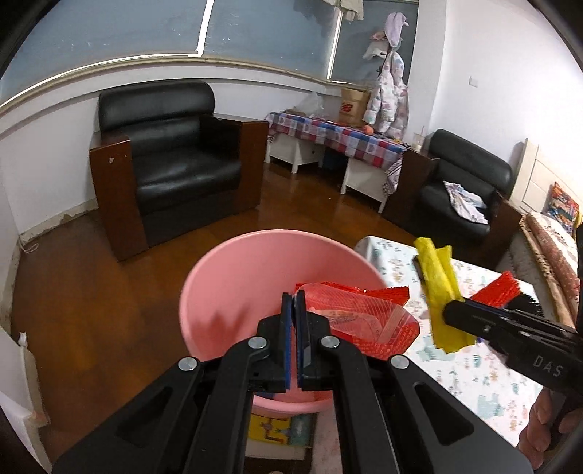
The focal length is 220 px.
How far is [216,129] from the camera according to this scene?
1102 mm

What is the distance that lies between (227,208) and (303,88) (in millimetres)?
1640

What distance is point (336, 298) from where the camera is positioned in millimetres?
156

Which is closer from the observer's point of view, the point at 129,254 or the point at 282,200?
the point at 129,254

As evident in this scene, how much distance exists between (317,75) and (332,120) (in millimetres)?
760

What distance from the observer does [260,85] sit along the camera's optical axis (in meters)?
1.61

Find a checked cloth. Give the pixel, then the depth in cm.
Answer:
(335,135), 155.4 cm

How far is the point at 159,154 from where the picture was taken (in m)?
1.03

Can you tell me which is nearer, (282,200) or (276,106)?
(282,200)

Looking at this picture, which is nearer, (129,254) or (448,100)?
(129,254)

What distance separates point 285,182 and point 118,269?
55.34 inches

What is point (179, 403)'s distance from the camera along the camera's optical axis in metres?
0.05

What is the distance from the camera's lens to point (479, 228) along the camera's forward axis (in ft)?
3.30

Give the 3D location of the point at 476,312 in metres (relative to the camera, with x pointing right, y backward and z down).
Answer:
(0.117, -0.101, 0.046)

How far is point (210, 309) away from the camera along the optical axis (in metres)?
0.24

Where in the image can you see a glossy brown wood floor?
(91,292)

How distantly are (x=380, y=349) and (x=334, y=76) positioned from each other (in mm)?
2757

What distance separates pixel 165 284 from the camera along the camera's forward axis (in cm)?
78.8

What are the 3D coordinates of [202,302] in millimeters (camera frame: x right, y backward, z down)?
(-96, -221, 66)
